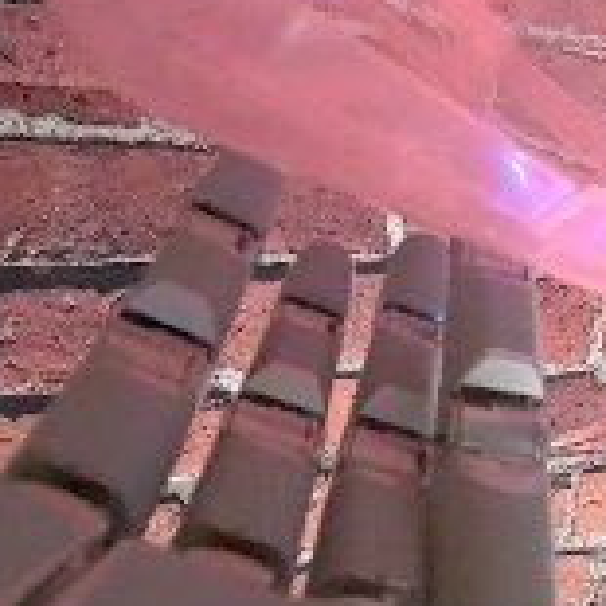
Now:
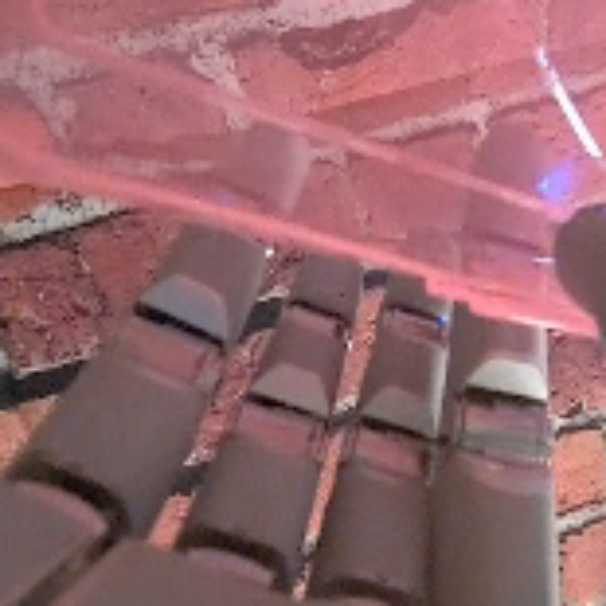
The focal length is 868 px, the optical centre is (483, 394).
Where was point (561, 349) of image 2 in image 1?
hidden
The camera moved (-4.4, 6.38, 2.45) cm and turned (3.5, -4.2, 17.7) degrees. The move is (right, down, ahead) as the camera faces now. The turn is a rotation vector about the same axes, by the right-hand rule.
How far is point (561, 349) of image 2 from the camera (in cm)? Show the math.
Match in image 1: hidden, so can't triangulate
Estimated depth: about 56.8 cm
